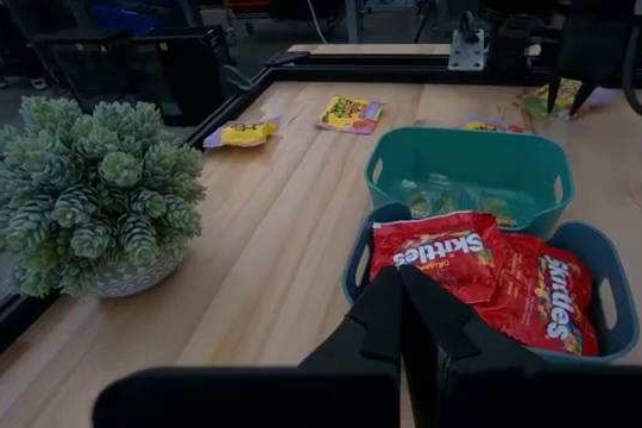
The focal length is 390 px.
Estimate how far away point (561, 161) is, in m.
0.30
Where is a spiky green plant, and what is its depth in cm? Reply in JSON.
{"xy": [88, 196], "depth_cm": 22.8}
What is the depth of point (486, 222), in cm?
24.7
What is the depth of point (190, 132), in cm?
47.3
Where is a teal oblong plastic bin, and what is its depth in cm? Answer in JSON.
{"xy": [511, 167], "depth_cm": 34.8}
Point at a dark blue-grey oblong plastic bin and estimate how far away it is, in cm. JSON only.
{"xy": [577, 237], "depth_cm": 24.9}
